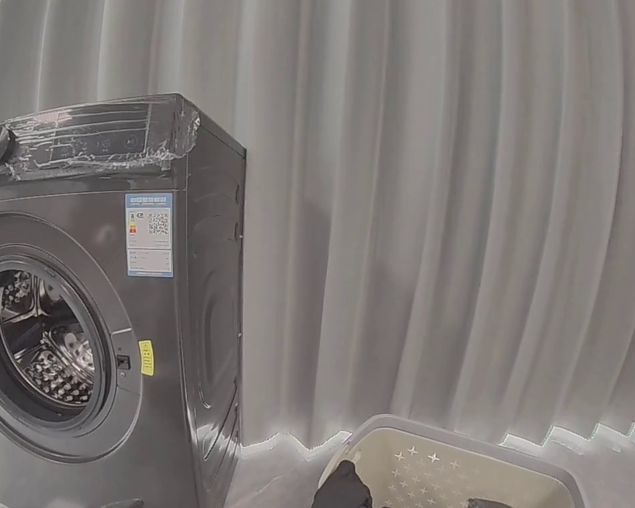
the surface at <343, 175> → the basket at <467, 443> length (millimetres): 628
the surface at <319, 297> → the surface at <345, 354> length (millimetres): 196
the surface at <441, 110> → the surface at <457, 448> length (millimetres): 744
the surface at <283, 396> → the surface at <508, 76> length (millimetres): 1068
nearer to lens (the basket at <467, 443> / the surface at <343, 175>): basket at <467, 443>
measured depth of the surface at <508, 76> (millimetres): 806
